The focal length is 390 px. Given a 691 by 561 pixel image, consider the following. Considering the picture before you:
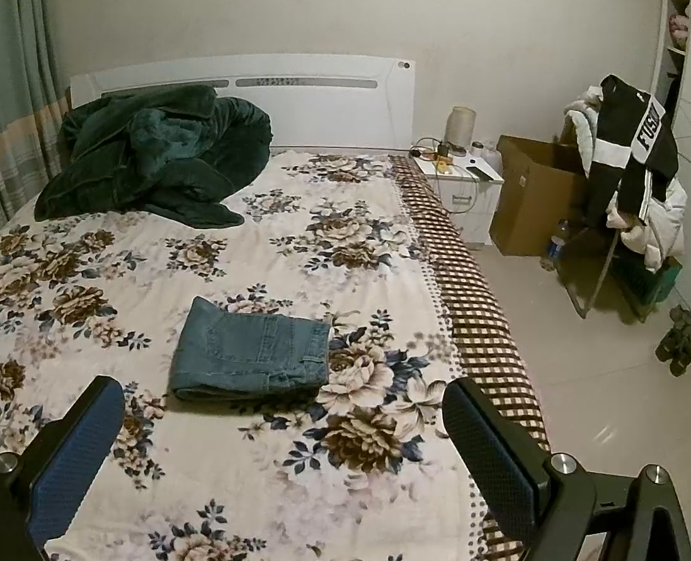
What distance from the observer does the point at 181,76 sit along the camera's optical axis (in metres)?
1.57

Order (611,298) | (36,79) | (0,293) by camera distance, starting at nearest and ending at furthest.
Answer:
(0,293) → (36,79) → (611,298)

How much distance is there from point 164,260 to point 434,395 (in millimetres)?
805

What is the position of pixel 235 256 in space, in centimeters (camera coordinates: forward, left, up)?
(107.9, 31.2, 6.8)

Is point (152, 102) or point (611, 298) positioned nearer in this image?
point (152, 102)

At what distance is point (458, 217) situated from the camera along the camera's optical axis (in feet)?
6.18

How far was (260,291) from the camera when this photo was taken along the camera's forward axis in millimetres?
972

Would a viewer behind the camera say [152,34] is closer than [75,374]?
No

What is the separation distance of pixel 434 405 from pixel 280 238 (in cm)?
68.3

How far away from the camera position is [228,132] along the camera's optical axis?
150.6 centimetres

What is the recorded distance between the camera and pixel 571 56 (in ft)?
5.61

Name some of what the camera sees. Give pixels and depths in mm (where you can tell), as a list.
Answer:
- clothes-laden chair (632,194)
- cardboard box (534,194): 1806 mm
- nightstand (465,184): 1770 mm

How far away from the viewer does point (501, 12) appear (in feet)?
5.11

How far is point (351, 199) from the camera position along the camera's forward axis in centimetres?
140.7

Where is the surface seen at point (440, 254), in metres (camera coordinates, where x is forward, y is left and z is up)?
(1.165, -0.293, 0.079)

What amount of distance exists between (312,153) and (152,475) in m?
1.51

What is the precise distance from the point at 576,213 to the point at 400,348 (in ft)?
5.20

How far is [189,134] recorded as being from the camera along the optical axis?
129.6 cm
